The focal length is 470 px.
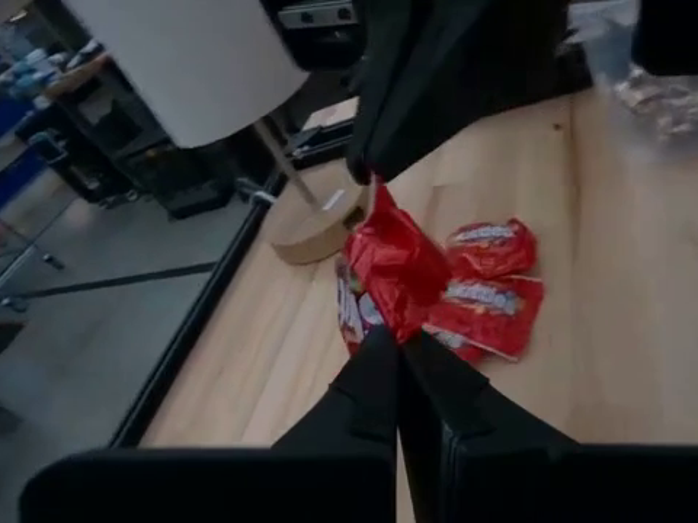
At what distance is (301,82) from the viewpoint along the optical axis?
17.24 inches

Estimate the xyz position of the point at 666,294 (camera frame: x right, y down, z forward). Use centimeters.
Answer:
(20.8, 2.2, 30.9)

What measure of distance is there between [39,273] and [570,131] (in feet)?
13.965

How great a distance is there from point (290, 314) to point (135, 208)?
3726mm

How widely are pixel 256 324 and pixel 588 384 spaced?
0.322 metres

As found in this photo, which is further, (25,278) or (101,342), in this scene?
(25,278)

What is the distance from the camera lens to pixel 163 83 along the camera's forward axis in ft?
1.319

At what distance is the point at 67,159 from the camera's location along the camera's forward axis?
369.4 centimetres

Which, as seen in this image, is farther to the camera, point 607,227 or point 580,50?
point 580,50

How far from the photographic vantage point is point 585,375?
0.297 m

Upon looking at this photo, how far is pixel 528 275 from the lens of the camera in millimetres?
373

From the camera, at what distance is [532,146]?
1.602 feet

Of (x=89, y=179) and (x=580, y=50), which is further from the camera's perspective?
(x=89, y=179)

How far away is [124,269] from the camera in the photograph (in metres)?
3.011

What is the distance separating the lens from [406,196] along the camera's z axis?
0.530 m

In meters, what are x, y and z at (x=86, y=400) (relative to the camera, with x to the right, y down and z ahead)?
(-1.223, 0.647, 2.154)

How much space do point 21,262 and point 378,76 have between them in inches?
180.95

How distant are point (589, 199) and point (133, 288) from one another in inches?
109.62

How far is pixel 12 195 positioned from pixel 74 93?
1.429 metres

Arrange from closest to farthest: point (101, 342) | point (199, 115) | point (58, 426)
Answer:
1. point (199, 115)
2. point (58, 426)
3. point (101, 342)

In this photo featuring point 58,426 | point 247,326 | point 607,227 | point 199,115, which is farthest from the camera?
point 58,426

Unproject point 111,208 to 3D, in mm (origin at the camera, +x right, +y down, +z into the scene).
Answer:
(-2090, -465, 4092)

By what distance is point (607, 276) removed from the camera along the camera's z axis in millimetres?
339
